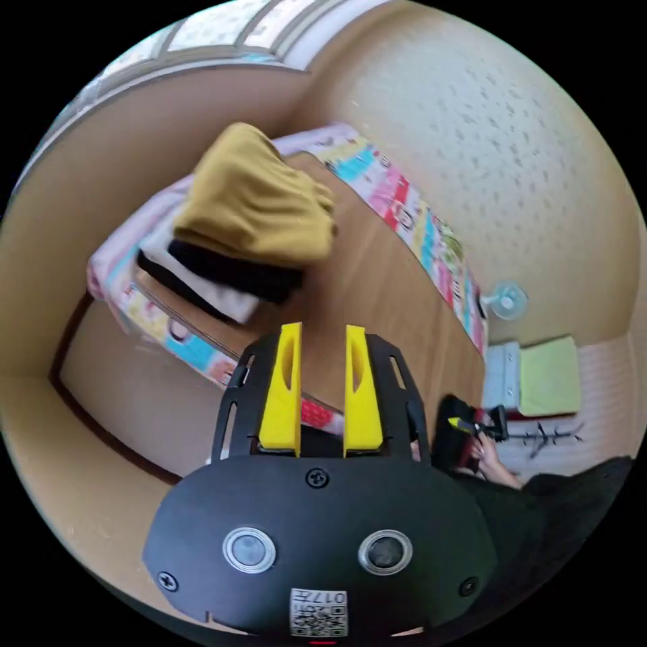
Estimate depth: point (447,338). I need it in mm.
942 millimetres
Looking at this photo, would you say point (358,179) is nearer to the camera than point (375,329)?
no
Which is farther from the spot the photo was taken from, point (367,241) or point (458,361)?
point (458,361)
